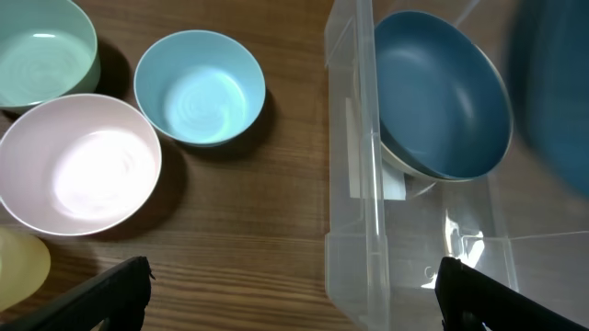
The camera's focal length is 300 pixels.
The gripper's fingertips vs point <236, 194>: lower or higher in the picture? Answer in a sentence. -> The gripper's fingertips are lower in the picture.
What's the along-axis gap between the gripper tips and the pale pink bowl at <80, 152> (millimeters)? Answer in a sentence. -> I'd say 185 millimeters.
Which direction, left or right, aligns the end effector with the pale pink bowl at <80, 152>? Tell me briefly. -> Left, no doubt.
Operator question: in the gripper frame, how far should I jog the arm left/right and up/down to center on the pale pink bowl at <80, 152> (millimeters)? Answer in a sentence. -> The gripper should go 202 millimeters to the left and 39 millimeters down.
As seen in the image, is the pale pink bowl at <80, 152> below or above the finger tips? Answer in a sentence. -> In the image, the pale pink bowl at <80, 152> is above the finger tips.
